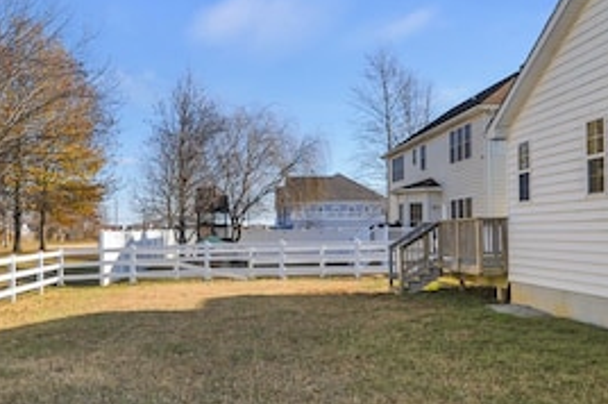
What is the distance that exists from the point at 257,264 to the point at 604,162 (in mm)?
11106

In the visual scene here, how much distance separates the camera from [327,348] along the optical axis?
25.1ft

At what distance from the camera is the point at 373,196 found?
152 feet

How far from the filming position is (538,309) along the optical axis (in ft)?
36.1

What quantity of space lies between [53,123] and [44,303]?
42.4ft

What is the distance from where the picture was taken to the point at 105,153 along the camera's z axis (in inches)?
1262

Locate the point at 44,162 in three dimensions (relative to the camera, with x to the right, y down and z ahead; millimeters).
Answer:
(-12503, -1888, 27929)

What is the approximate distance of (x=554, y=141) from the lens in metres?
10.9

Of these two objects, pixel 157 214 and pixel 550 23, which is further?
pixel 157 214

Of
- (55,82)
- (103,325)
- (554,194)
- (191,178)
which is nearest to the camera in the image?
(103,325)

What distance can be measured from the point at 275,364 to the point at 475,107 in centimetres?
1686

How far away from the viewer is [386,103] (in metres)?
37.2

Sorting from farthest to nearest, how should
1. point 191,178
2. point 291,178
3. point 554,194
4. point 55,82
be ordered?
point 291,178 → point 191,178 → point 55,82 → point 554,194

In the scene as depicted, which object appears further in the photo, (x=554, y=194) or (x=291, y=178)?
(x=291, y=178)

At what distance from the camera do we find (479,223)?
12477 mm

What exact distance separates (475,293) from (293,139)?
2792 cm

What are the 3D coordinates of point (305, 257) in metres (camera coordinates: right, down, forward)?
(-0.09, 1.74, 19.16)

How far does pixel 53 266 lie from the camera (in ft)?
50.5

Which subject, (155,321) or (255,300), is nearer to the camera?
(155,321)

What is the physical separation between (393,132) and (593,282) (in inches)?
1102

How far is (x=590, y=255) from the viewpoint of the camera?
975cm

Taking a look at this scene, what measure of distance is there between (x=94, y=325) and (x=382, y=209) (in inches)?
1404

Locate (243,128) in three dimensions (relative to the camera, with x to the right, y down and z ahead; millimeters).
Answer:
(-4031, -4652, 38652)
